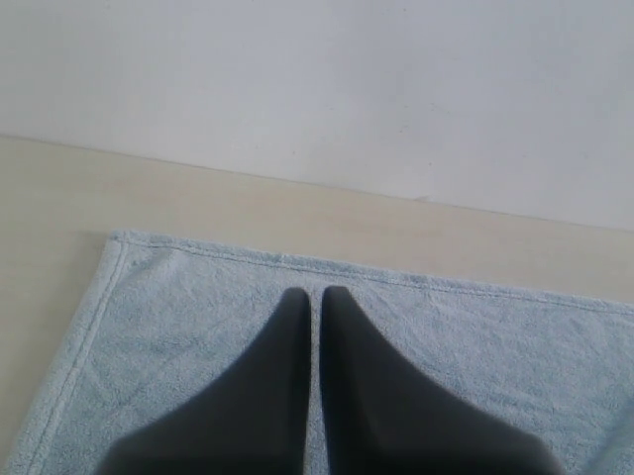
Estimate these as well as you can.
Prompt: So how far away from us is the spot at pixel (x=559, y=63) in this picture? Give it in inches.
Response: 25.6 inches

Prompt: Camera distance of the spot at pixel (x=494, y=85)? Give it in inches.
Response: 25.9 inches

Prompt: Please tell me the depth of the towel at (x=199, y=337) as seen from the camera. Give it in inches.
Response: 16.7 inches

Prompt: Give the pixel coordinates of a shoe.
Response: I can't answer that: there isn't a shoe in the photo.

